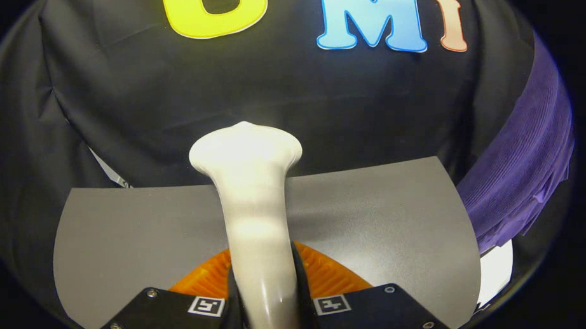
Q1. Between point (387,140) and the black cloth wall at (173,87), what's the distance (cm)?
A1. Roughly 76.5 centimeters in a straight line.

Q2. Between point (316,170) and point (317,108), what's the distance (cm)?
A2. Roughly 29.0 centimeters in a straight line.

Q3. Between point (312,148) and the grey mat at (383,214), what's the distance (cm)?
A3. Roughly 56.8 centimeters in a straight line.

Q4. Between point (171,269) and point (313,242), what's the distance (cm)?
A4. Roughly 13.2 centimeters in a straight line.

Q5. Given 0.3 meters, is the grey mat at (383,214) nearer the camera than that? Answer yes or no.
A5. yes

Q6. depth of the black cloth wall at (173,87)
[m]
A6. 0.491 meters from the camera.

